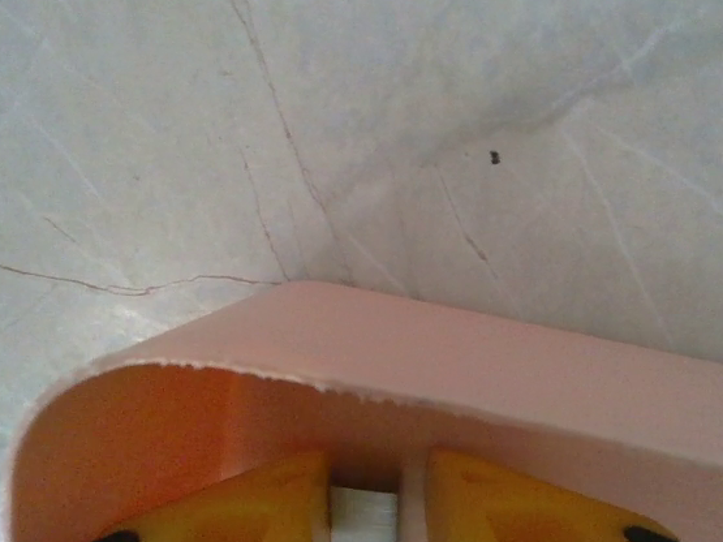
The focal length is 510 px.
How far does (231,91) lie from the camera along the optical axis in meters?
0.080

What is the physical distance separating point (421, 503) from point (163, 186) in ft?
0.242

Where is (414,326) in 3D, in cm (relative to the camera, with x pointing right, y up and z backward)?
(0.7, -0.7, -6.7)

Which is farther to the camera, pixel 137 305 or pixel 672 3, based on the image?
pixel 137 305

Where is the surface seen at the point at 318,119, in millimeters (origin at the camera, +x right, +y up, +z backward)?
(-7, 23, -79)

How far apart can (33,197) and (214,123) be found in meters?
0.037

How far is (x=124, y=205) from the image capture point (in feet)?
0.289

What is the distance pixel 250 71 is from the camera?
0.259 ft

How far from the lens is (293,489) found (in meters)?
0.074

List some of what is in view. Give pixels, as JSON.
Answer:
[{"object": "tray", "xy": [478, 361]}]

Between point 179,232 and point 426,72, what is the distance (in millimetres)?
48

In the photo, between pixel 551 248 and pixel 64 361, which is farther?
pixel 64 361

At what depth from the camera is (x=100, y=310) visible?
94 mm

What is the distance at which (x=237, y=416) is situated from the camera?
9.5cm

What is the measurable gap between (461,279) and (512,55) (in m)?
0.034

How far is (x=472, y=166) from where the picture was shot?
0.254 ft

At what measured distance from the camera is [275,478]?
78 millimetres
